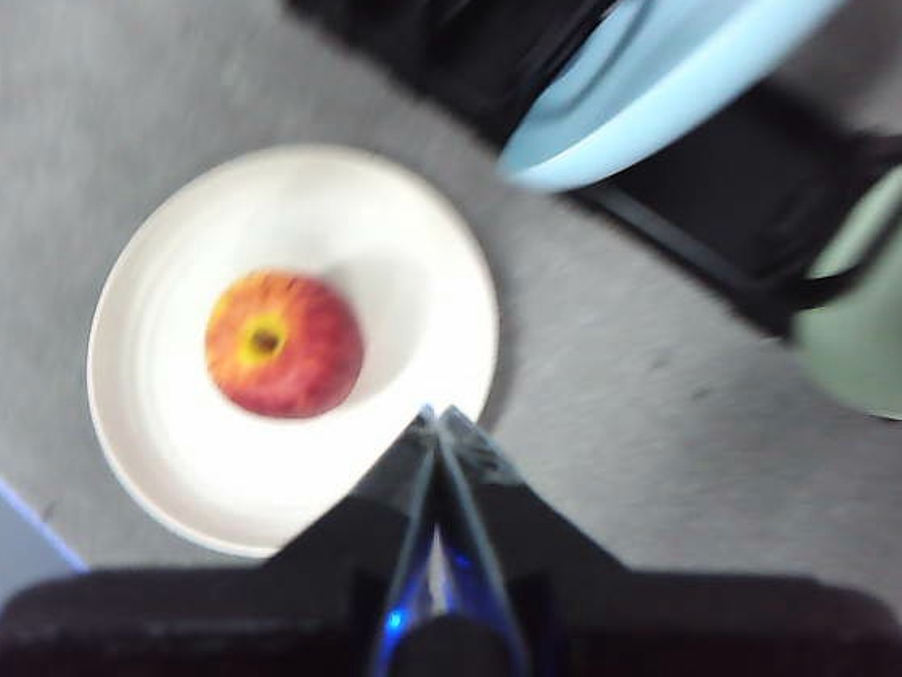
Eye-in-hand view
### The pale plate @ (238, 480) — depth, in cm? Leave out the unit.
35.7

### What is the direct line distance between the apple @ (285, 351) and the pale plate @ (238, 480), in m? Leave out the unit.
0.088

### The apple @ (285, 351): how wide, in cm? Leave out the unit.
6.9

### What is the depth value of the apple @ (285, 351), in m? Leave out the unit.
0.310

